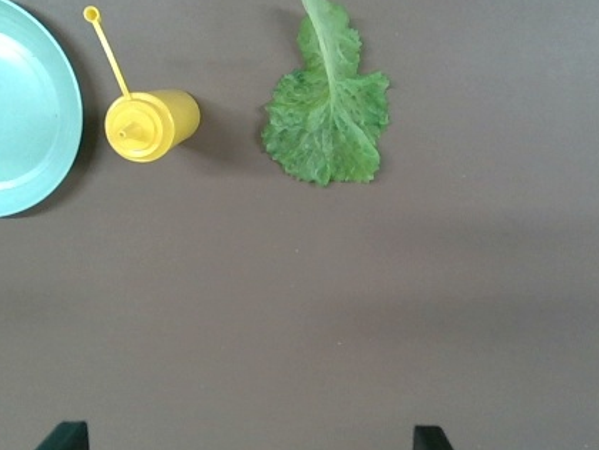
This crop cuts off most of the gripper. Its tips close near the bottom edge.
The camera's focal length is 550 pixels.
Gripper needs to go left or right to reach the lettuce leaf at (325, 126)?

right

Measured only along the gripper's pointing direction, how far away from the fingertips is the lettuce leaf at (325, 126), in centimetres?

34.9

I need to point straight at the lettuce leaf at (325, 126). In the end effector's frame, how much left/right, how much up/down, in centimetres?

right: 4.4, up: 11.9

